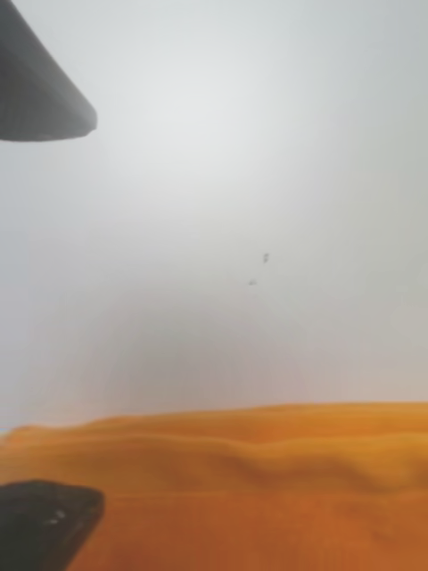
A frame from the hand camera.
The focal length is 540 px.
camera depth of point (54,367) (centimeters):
18.5
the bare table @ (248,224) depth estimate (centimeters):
17.2
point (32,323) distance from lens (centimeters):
18.6
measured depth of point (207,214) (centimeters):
17.5
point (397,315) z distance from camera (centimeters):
16.3
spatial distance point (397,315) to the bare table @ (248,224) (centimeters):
5.3
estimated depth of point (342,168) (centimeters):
16.7
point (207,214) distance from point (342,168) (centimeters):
4.4
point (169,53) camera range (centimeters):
17.9
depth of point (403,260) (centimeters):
16.3
